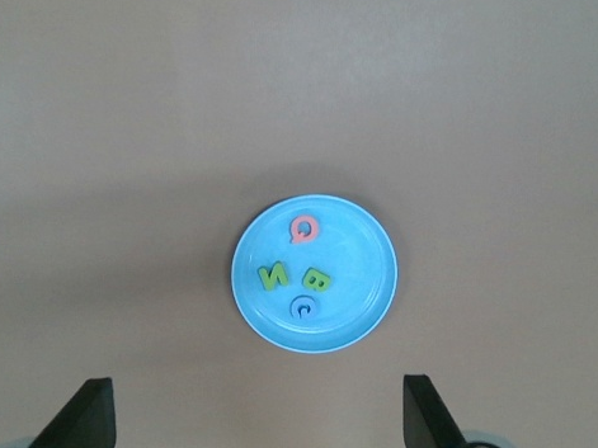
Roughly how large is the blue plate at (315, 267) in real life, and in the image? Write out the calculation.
True span ~ 20.0 cm
Edges: (231, 274), (396, 274)
Span in the image = 396 - 231 = 165 px
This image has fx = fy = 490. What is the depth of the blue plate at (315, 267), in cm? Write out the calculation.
Depth = focal length * true span / span in the image = 490 * 20.0 / 165 = 59.4 cm
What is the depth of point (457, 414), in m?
0.655
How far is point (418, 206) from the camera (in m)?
0.599
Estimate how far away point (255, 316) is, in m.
0.606
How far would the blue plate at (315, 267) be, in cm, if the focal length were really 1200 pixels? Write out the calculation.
Depth = focal length * true span / span in the image = 1200 * 20.0 / 165 = 145.5 cm
